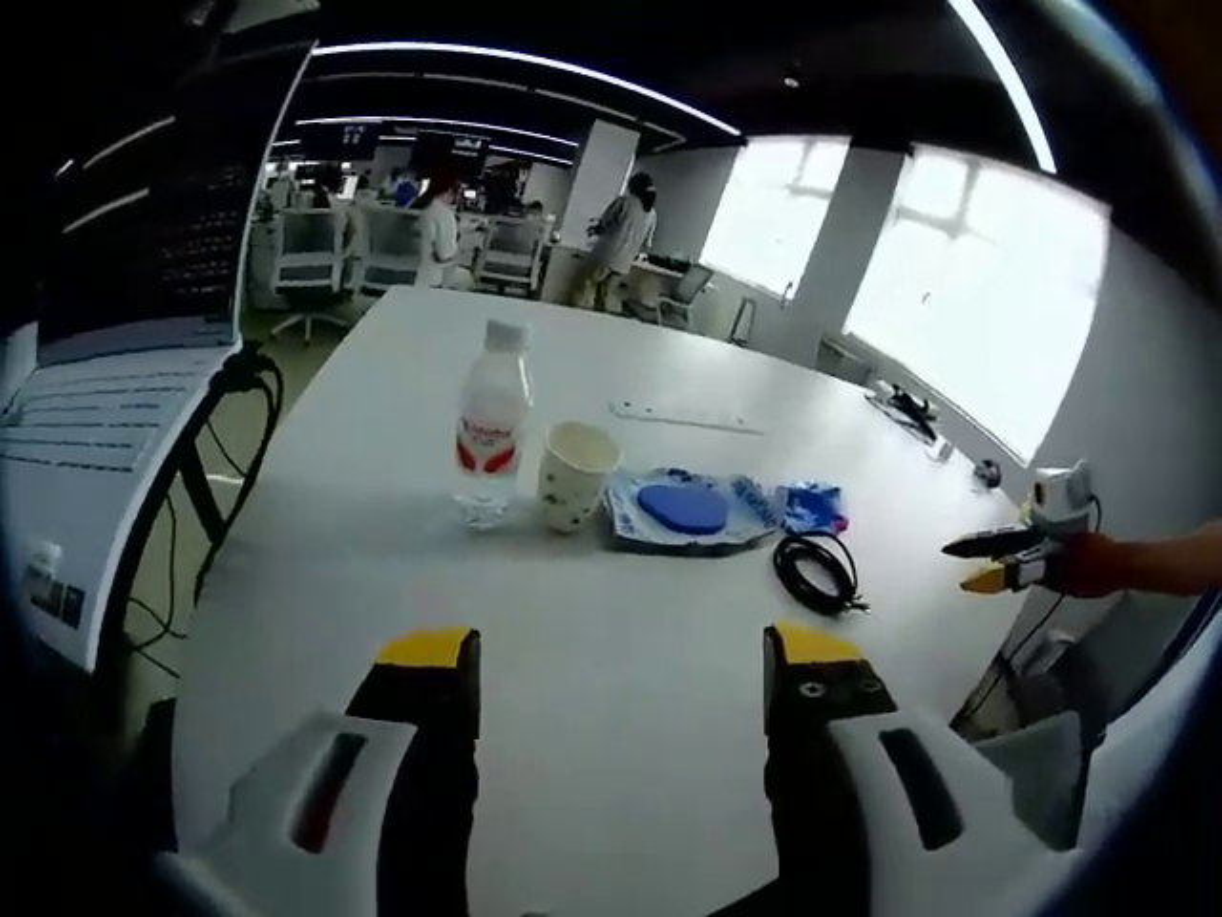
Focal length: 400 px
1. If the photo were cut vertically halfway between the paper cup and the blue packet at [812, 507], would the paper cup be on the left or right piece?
left
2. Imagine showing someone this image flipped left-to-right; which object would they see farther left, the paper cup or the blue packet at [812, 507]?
the blue packet
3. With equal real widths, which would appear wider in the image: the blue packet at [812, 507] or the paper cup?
the paper cup
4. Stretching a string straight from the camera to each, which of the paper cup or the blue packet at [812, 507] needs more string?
the blue packet
